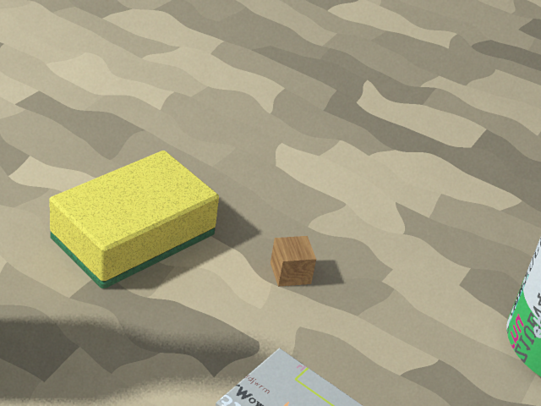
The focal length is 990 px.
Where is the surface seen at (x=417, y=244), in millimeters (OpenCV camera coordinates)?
(107, 31, 725)

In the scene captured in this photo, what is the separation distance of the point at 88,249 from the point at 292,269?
135 millimetres

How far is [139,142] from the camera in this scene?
77.8 cm

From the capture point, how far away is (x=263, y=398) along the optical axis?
37.6cm

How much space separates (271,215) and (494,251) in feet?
0.545

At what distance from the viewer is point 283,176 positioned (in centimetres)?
76.8

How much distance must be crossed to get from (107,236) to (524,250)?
30.9cm

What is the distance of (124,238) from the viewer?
0.637 m

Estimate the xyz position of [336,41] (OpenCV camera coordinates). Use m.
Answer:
(0.062, -0.153, 0.937)

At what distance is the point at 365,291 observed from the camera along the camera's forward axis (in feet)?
2.234

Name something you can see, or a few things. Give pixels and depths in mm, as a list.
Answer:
- sponge (133,217): 653 mm
- cube (292,260): 661 mm

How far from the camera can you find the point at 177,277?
0.668 m

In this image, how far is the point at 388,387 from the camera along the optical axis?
0.617 m

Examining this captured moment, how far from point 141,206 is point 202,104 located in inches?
7.44

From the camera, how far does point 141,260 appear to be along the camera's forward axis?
2.167ft
